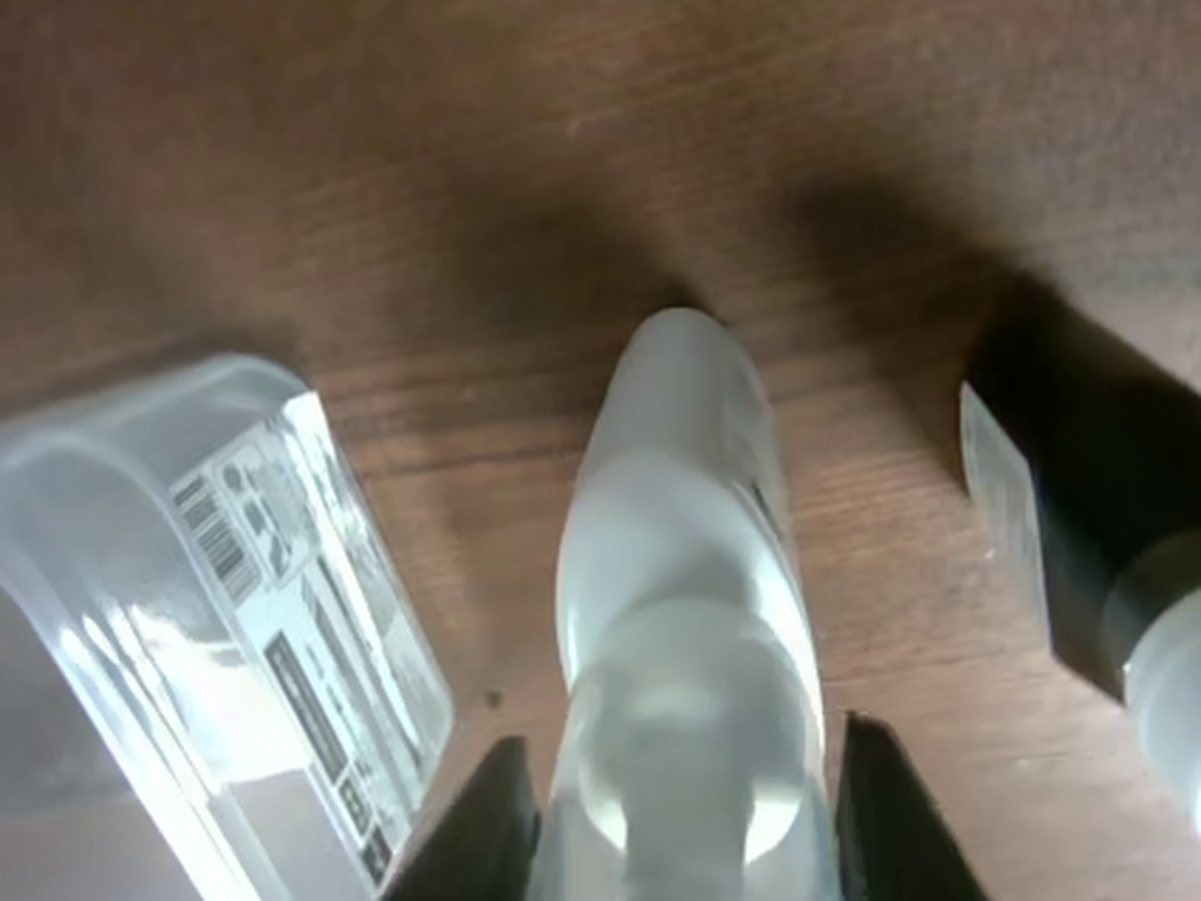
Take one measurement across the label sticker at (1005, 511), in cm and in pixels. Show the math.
Physical size ≈ 3.6 cm
Endpoints: (981, 402), (1026, 600)
Size in pixels = √((1026 - 981)² + (600 - 402)²) = 203 px
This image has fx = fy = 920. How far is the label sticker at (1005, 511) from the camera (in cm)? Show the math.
Distance from the camera = focal length · physical size / size in pixels = 920 · 3.6 / 203 = 16.3 cm
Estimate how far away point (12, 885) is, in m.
0.289
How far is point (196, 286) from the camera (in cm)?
20.6
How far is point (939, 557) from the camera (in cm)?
21.0
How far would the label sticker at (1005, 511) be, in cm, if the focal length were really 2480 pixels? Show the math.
Distance from the camera = focal length · physical size / size in pixels = 2480 · 3.6 / 203 = 44.0 cm
